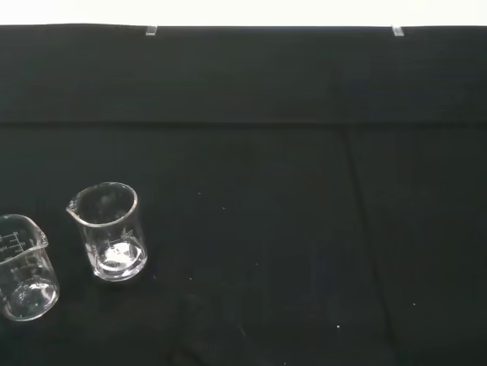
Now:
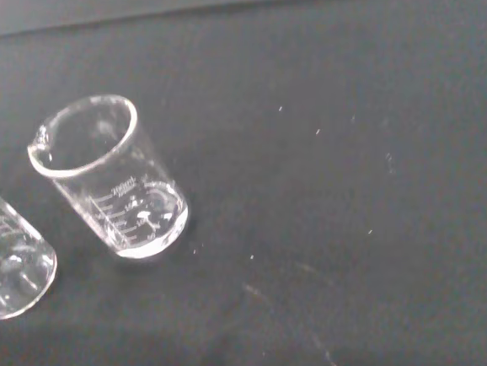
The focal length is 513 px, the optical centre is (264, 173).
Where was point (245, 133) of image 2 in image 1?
[177, 208]
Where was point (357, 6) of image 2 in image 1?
[241, 132]
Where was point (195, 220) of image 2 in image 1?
[151, 260]
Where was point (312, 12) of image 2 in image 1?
[212, 132]
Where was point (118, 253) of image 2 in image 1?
[103, 280]
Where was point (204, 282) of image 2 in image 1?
[162, 295]
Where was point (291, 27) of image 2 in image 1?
[200, 141]
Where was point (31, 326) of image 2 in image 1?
[47, 327]
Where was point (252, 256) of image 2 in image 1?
[190, 280]
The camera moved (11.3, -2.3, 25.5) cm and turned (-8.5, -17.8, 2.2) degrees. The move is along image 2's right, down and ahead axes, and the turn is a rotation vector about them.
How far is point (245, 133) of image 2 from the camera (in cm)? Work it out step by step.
Same point in image 1: (177, 208)
Lens distortion: small
With the camera's turn undone = (177, 208) rotated by (8.5, 17.8, -2.2) degrees = (338, 131)
Parallax in x = 338 − 245 = 93 px
Pixels from centre = 338 − 264 = 74 px
Depth = (focal length × move right − pixels from centre × move ahead) / parallax = (513 × 11.3 − 74 × 25.5) / 93 = (5796.9 − 1887) / 93 = 3909.9 / 93 = 42.0 cm
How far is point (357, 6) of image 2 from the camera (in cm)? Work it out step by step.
Same point in image 1: (241, 132)
Lens distortion: small
With the camera's turn undone = (241, 132) rotated by (8.5, 17.8, -2.2) degrees = (402, 48)
Parallax in x = 402 − 357 = 45 px
Pixels from centre = 402 − 264 = 138 px
Depth = (focal length × move right − pixels from centre × move ahead) / parallax = (513 × 11.3 − 138 × 25.5) / 45 = (5796.9 − 3519) / 45 = 2277.9 / 45 = 50.6 cm
